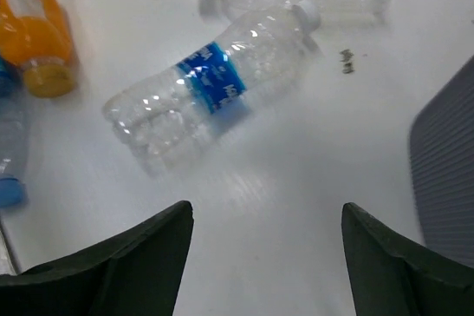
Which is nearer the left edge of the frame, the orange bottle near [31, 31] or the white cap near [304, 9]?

the orange bottle

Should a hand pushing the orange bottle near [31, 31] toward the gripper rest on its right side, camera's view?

no

